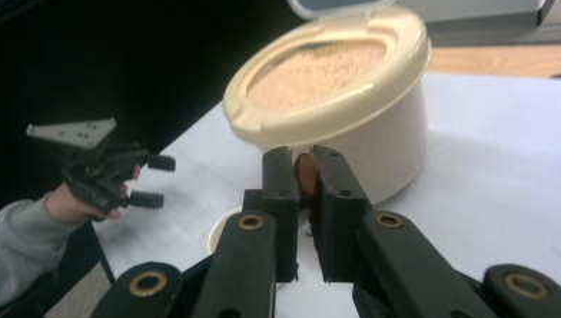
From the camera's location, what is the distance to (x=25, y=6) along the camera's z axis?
895mm

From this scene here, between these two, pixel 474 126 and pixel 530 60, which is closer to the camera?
pixel 474 126

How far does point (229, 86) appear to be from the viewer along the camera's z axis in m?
0.332

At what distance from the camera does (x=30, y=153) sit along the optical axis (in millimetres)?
1023

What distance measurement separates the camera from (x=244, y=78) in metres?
0.339

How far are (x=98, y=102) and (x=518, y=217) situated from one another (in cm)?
124.4

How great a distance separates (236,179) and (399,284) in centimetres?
42.1

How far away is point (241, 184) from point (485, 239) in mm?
300

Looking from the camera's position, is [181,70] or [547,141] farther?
[181,70]

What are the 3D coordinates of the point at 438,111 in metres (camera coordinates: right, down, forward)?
(0.198, -0.060, 0.393)

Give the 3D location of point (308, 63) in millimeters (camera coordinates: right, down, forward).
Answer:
(30, -104, 340)

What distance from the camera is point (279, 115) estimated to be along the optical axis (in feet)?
0.808

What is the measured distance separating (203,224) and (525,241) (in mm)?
349

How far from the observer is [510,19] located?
61.74 inches

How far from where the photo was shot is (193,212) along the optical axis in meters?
0.454

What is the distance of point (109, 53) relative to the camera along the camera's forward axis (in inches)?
43.00

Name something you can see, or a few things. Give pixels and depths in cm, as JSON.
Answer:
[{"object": "handle", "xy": [306, 175], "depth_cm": 9.7}, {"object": "container", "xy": [342, 105], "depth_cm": 22.9}]

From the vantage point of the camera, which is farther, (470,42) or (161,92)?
(470,42)
